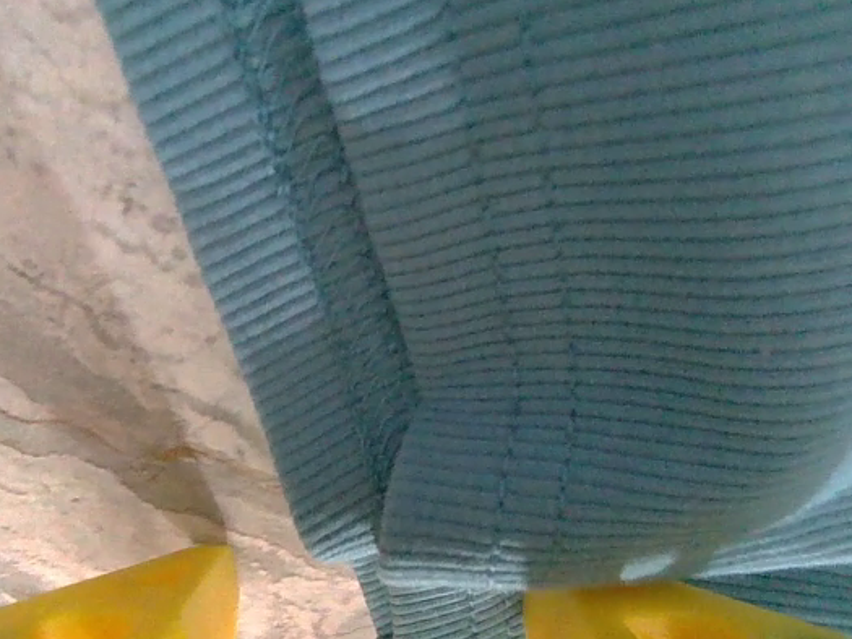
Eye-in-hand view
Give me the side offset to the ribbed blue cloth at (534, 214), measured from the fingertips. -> 14 millimeters to the right, more or less.
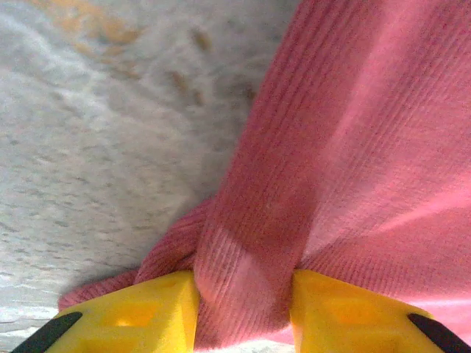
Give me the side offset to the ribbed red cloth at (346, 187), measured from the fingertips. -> 27 millimeters to the right, more or less.
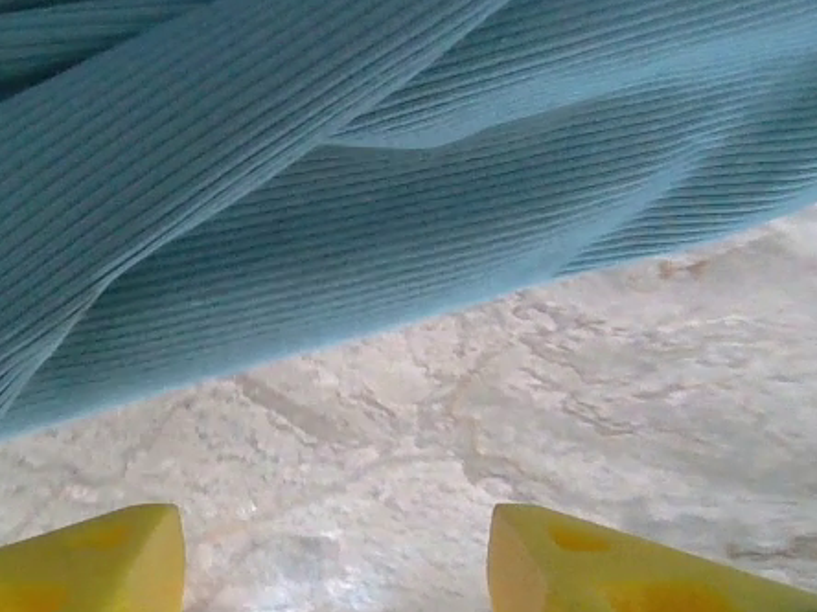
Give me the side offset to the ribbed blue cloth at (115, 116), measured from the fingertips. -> 25 millimeters to the left, more or less.
